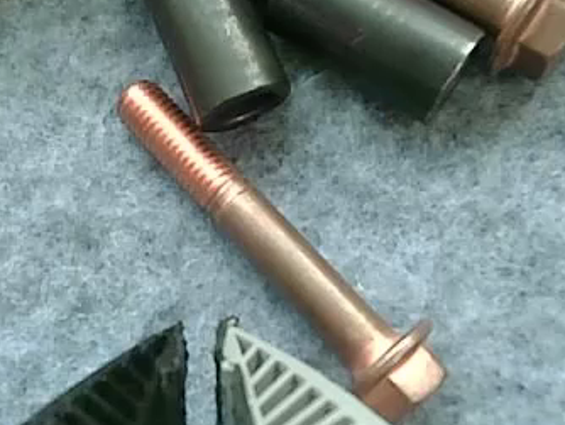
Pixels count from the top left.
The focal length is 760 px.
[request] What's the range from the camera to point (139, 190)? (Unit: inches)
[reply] 5.6 in
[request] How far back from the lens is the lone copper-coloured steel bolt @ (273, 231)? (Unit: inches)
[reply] 5.1 in
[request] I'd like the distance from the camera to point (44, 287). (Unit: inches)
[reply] 5.6 in
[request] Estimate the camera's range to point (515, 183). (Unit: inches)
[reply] 5.3 in
